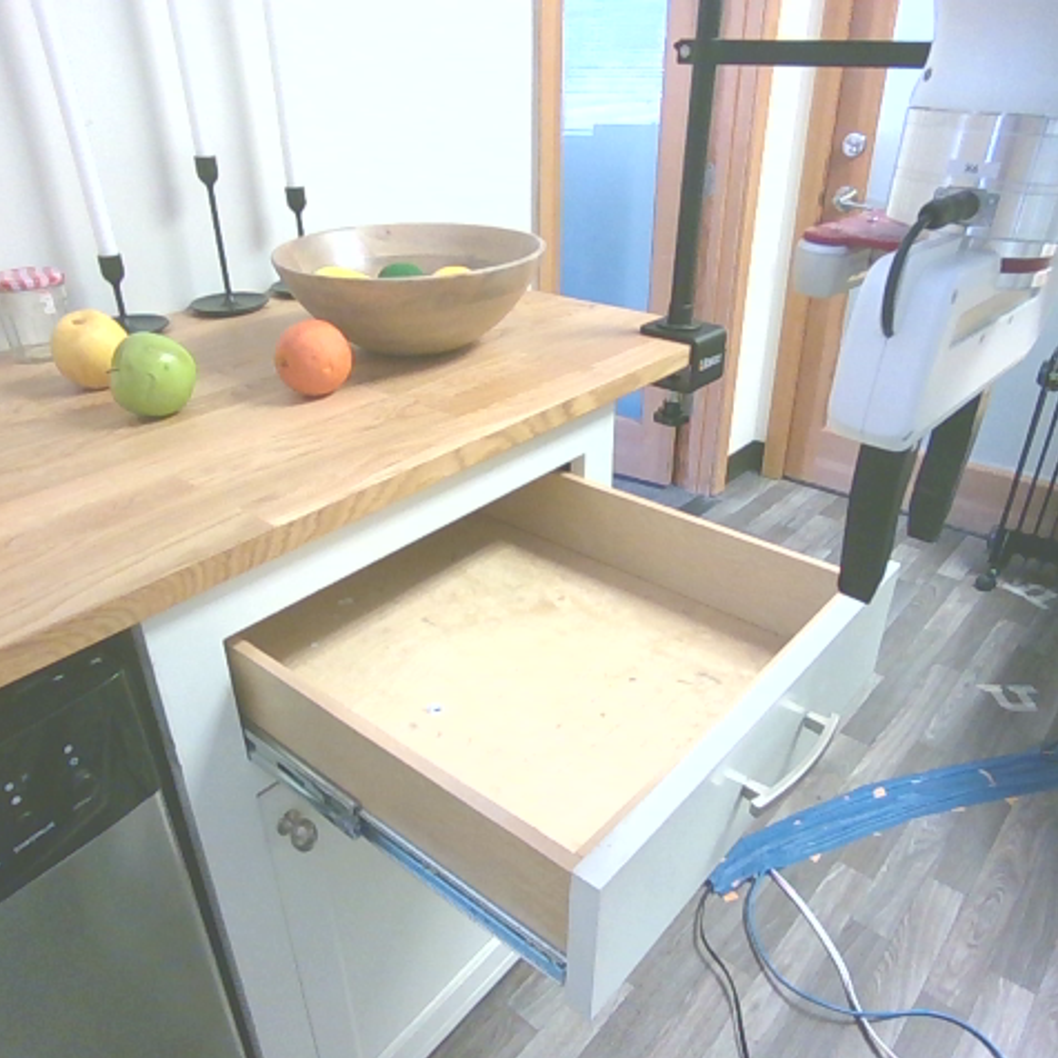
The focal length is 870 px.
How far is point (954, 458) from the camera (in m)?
0.476
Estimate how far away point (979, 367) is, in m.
0.405
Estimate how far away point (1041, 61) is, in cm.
33.1
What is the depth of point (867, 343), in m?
0.350
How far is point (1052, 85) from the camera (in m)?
0.332
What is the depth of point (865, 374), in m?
0.354
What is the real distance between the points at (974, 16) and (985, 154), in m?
0.052
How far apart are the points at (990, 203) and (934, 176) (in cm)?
2.6
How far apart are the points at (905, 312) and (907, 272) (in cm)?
1.5
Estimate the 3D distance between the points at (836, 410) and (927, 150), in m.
0.116
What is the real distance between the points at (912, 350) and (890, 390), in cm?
1.7
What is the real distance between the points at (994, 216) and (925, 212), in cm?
4.9
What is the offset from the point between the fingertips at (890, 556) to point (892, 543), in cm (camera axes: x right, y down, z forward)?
-2.1, -0.8, -5.1
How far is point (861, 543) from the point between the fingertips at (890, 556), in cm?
5.8
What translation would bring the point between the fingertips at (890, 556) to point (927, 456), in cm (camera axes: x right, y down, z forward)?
2.5, -5.6, 0.8
